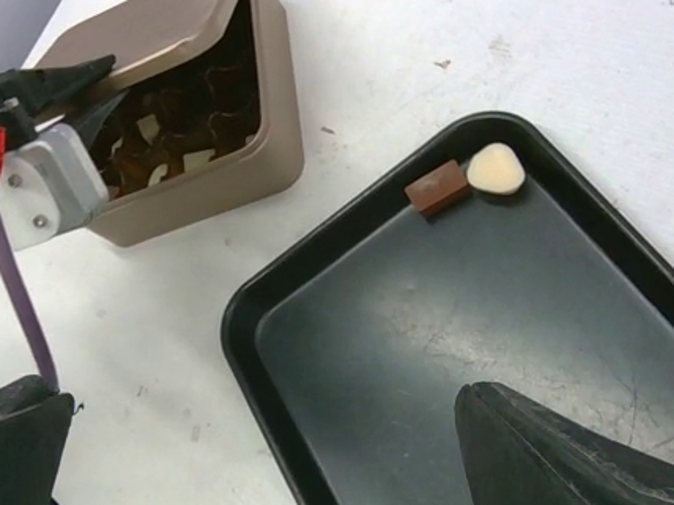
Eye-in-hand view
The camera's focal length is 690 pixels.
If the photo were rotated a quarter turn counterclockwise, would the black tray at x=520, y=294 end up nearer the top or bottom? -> Top.
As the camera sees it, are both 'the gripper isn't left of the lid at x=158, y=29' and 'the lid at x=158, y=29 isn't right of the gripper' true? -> Yes.
